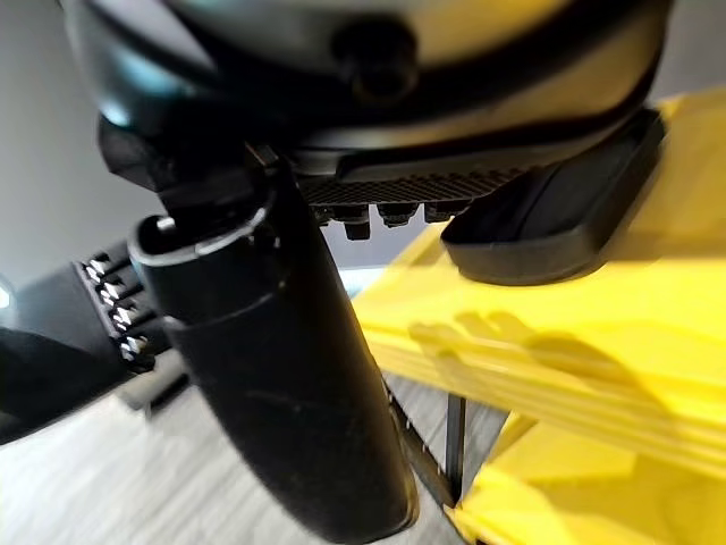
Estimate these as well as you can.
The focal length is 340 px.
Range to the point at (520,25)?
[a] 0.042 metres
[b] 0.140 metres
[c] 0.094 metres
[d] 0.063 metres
a
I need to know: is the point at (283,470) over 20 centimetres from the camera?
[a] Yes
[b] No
b
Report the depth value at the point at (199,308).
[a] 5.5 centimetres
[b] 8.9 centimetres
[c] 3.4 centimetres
a
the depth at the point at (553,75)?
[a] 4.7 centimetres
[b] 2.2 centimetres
a
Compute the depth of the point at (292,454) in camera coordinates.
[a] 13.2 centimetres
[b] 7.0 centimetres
b
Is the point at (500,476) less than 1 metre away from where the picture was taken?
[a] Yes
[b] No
a
